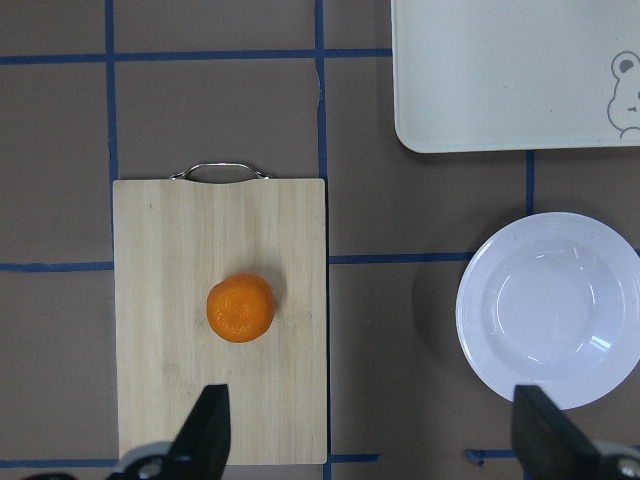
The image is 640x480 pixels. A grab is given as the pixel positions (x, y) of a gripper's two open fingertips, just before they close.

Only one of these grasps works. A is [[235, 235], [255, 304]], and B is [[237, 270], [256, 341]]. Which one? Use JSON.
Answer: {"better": "B", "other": "finger_hits_object"}

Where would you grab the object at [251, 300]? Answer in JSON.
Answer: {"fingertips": [[210, 278], [273, 333]]}

